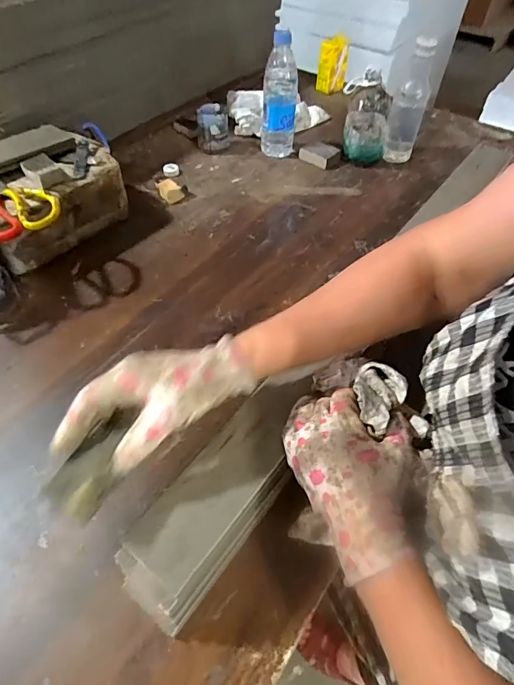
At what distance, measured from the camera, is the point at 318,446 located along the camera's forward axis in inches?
13.14

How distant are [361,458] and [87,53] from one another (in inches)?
32.29

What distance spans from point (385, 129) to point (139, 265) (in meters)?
0.55

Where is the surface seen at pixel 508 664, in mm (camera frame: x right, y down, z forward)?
(122, 157, 207)

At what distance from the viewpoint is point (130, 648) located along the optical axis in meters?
0.36

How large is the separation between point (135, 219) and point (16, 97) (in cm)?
31.1

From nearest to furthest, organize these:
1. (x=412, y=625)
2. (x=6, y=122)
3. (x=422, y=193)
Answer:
(x=412, y=625)
(x=6, y=122)
(x=422, y=193)

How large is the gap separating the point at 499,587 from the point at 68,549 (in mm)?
365

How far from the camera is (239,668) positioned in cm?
35.6

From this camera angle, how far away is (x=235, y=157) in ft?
2.85

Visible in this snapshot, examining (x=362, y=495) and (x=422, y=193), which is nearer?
(x=362, y=495)

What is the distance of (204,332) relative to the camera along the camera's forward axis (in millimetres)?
576

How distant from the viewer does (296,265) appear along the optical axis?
656 millimetres

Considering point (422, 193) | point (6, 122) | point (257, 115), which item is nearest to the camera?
point (6, 122)

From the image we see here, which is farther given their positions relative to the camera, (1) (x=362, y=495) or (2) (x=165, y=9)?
(2) (x=165, y=9)

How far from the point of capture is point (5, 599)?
1.247 feet

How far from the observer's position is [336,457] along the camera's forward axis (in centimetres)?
32.3

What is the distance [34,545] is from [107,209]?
0.49 metres

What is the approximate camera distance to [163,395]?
322 mm

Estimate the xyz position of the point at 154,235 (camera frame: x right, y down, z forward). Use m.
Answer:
(-0.171, -0.179, 0.708)

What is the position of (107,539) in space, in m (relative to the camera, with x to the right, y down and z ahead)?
(-0.146, 0.192, 0.414)

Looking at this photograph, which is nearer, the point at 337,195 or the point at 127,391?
the point at 127,391

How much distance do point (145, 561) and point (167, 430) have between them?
102 mm
